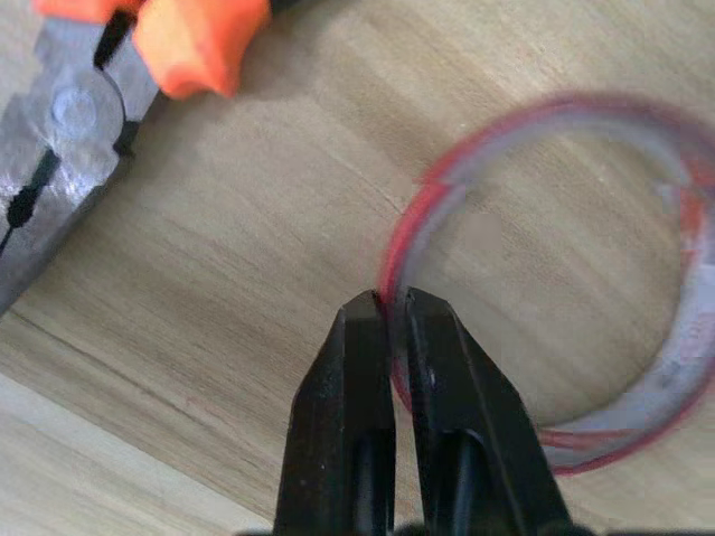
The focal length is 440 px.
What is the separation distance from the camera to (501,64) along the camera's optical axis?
0.093 meters

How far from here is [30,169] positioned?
0.082 meters

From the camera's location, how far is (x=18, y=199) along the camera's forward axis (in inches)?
3.28

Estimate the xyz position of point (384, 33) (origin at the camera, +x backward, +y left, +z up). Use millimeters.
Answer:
(-90, -6, 48)

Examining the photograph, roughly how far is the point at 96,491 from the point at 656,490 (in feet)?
0.523

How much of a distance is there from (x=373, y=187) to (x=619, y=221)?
0.060 m

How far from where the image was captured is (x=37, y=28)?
8.1cm

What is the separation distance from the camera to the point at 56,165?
83mm

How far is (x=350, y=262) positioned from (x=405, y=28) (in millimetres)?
52

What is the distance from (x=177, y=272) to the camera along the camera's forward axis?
0.102m

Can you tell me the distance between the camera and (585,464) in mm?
110

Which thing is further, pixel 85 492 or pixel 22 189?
pixel 85 492

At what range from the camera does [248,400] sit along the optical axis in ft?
0.370

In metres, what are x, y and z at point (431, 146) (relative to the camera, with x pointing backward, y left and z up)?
(-0.098, -0.017, 0.027)

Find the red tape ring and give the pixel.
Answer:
(627, 435)
